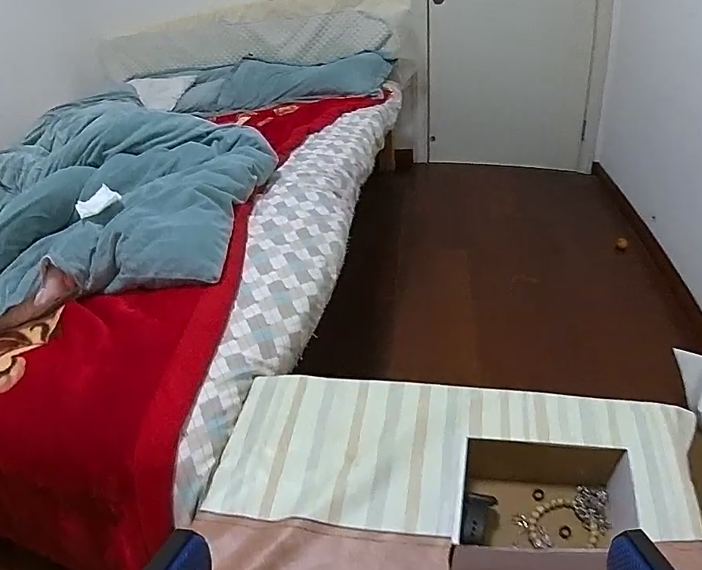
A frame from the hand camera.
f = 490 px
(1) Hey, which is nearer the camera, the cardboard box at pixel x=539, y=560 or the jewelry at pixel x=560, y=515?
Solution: the cardboard box
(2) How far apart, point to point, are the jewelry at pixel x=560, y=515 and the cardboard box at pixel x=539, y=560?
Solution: around 98 mm
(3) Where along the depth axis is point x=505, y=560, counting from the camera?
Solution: around 360 mm
